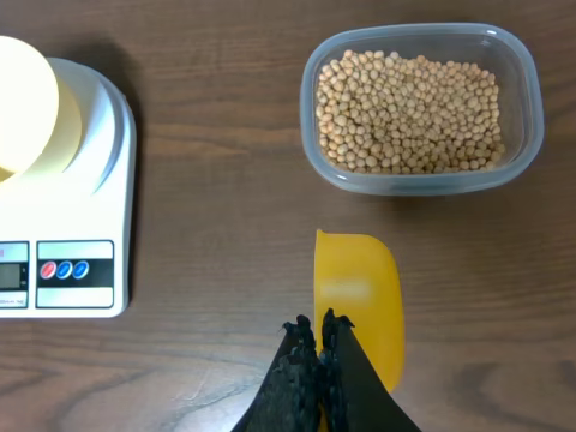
* **closer one (the spot at <143, 48>, the spot at <125, 369>):** The spot at <125, 369>.
* **the spot at <247, 123> depth value:** 34.9 centimetres.
* **lens-to-spot at <300, 289> distance:** 31.7 centimetres.
* **distance camera to the spot at <267, 147>:** 34.2 centimetres.
* **the spot at <407, 317> z-depth:** 30.3 centimetres.
